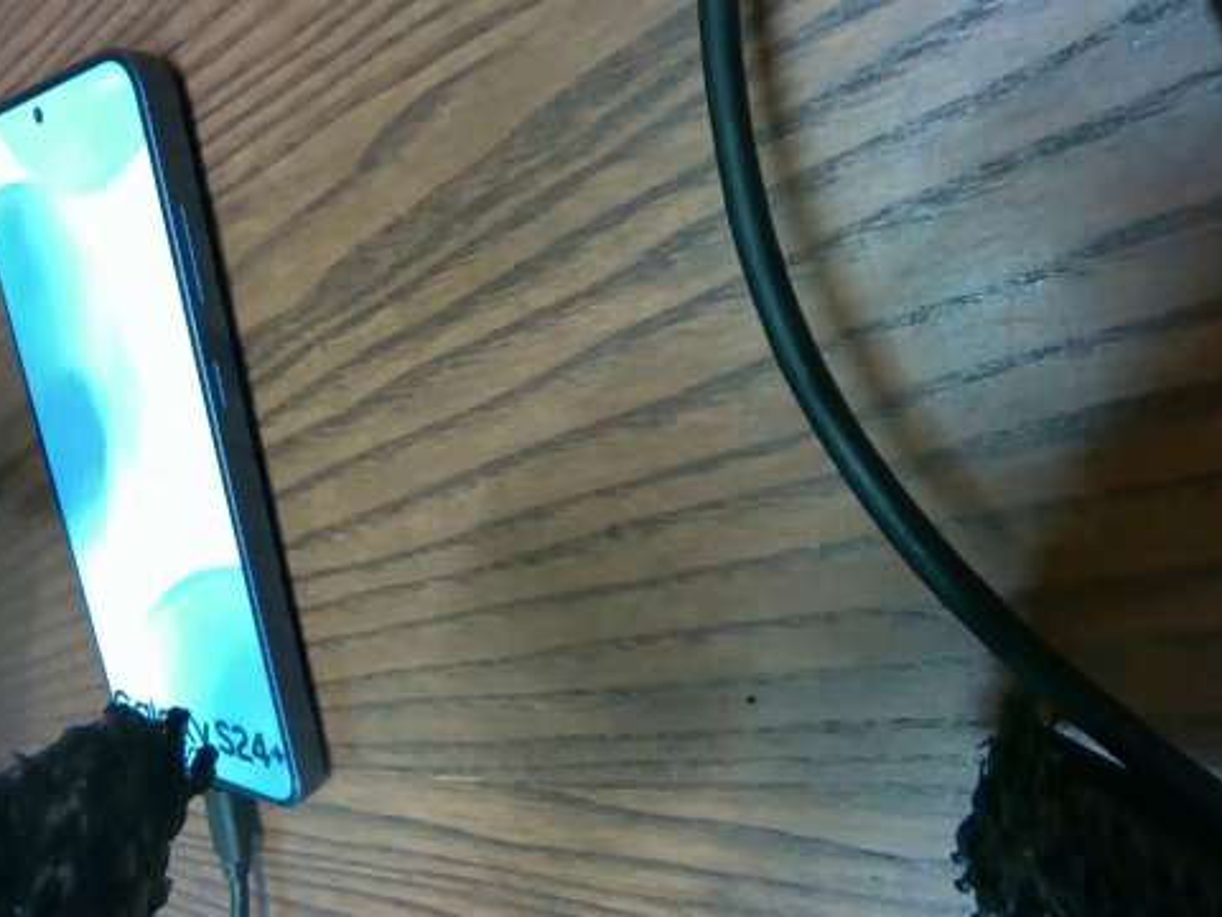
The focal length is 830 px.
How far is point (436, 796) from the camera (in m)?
0.170
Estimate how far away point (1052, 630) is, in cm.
10.2
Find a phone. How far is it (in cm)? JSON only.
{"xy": [77, 151], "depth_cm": 16.7}
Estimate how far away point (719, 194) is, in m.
0.111
